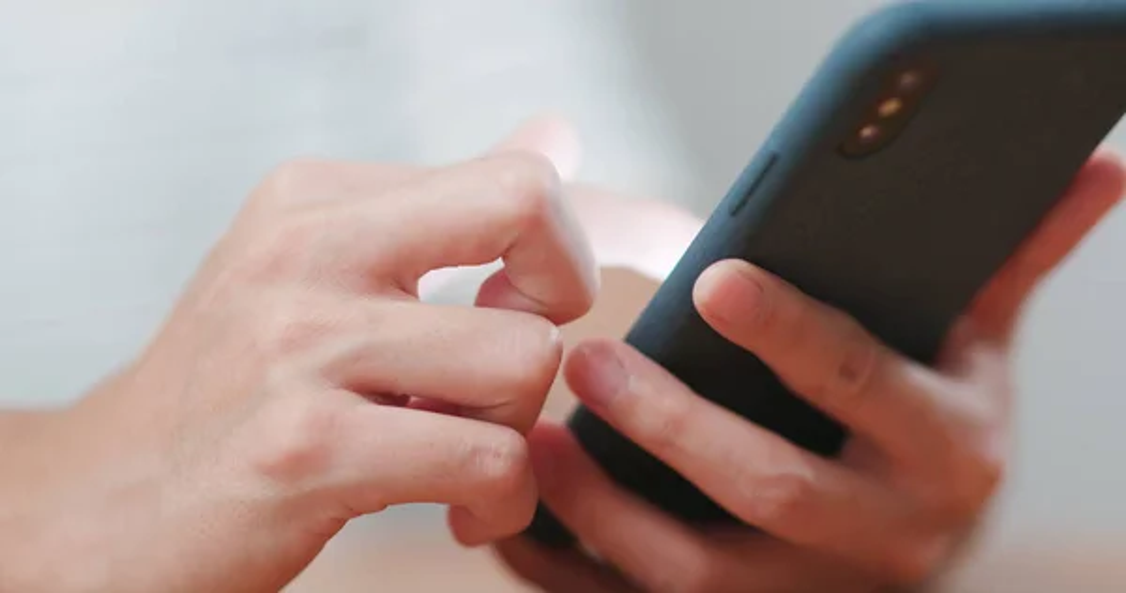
Does the dual camera module lie farther from the camera than point x=978, y=447? True or false? false
Checking: how far is point x=871, y=173 from my camera right now? approximately 35.5 centimeters
Please give distance of point x=440, y=222 from the dual camera module seen at x=888, y=113. approximately 9.2 centimeters
how far away is point x=978, y=447 from point x=867, y=207 approximately 9.0 centimeters
If I'm looking through this camera, how far away is point x=867, y=207? approximately 36.6 centimeters
Estimate the camera's range to point x=440, y=222. approximately 35.8 centimeters
